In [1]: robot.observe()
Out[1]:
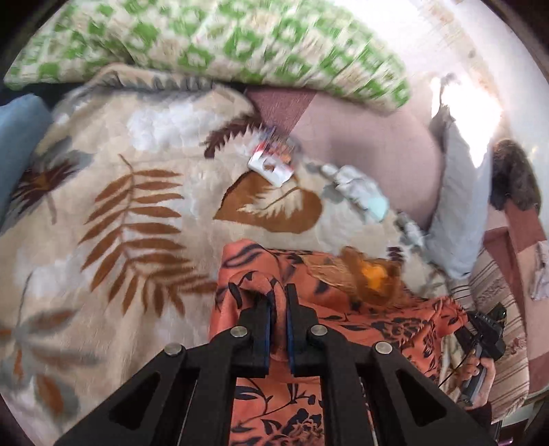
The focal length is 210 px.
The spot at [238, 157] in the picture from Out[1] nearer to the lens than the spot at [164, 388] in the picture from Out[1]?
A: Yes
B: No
B

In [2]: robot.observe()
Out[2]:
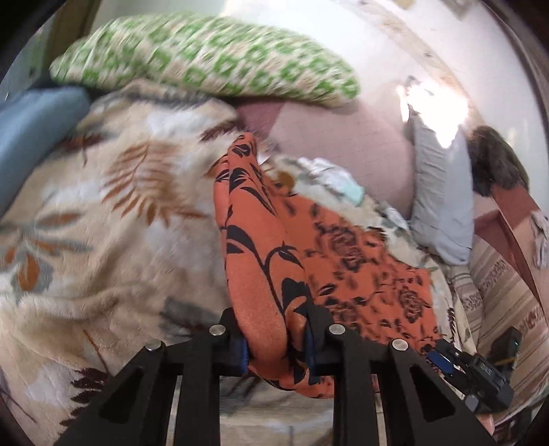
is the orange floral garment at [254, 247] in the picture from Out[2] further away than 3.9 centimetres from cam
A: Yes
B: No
A

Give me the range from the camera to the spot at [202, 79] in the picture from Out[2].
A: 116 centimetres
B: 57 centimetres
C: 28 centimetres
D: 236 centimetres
C

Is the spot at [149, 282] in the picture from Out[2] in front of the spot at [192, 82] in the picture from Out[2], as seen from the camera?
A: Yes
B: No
A

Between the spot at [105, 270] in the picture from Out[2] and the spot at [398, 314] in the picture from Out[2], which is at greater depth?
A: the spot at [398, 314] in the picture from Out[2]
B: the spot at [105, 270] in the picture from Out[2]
A

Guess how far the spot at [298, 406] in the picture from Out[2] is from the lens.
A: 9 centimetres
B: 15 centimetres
B

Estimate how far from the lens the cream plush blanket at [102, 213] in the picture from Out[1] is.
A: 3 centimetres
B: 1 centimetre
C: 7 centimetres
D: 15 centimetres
D

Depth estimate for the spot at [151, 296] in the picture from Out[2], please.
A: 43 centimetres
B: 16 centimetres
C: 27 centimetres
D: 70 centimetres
B

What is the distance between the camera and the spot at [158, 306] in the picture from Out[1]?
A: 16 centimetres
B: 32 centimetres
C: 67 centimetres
A

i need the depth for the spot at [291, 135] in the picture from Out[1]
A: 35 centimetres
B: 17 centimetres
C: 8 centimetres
A

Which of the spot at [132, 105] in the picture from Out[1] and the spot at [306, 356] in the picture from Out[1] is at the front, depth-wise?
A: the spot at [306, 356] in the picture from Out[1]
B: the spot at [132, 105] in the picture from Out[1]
A

